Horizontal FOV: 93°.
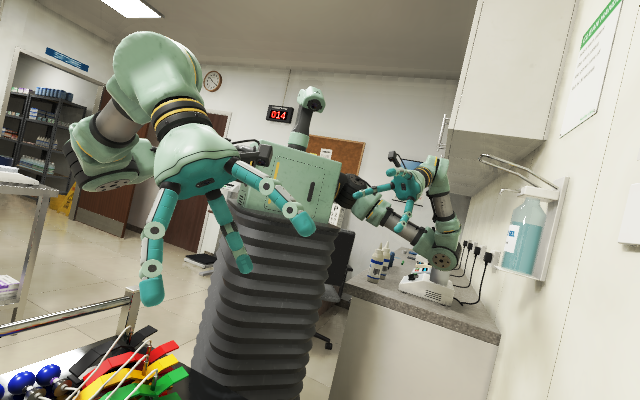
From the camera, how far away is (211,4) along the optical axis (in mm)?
2840

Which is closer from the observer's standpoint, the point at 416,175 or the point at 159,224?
the point at 159,224

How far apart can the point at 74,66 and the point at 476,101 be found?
518.2 cm

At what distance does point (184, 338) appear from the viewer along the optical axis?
2.092 metres

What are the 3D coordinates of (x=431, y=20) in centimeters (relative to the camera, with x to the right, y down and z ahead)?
(86.8, -139.8, 235.4)

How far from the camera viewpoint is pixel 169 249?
4.178m

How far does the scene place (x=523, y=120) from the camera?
0.998 meters

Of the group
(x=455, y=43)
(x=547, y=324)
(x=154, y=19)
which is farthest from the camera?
(x=154, y=19)

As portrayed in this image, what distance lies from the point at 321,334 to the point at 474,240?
1488mm

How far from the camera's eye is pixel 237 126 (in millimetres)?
4168

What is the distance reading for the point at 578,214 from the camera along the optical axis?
635 millimetres

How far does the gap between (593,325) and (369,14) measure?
2.603 m

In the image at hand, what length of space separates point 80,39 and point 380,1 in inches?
166.09

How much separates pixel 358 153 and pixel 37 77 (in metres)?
6.800

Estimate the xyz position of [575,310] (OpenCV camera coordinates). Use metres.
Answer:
(0.472, 0.204, 0.558)

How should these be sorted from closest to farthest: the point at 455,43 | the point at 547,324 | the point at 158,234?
the point at 158,234
the point at 547,324
the point at 455,43

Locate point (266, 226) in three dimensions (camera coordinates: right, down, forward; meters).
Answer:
(-0.140, 0.069, 0.790)

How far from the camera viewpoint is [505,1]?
1.045 metres

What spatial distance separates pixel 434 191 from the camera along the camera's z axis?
86.7cm

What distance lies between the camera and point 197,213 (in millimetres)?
4301

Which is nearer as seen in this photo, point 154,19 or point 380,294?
point 380,294

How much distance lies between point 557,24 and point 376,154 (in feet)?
8.087

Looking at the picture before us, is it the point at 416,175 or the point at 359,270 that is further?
the point at 359,270
